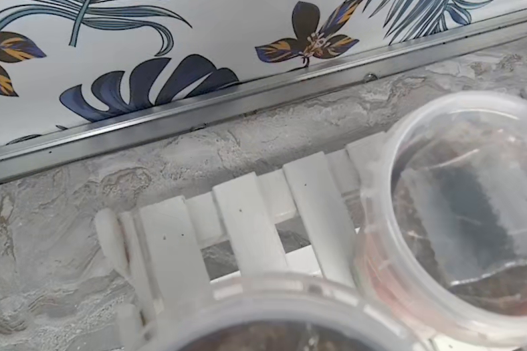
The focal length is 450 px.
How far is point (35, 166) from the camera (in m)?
0.495
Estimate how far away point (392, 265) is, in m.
0.121
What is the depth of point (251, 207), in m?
0.190
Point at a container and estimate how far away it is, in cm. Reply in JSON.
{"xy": [487, 254], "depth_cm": 12.4}
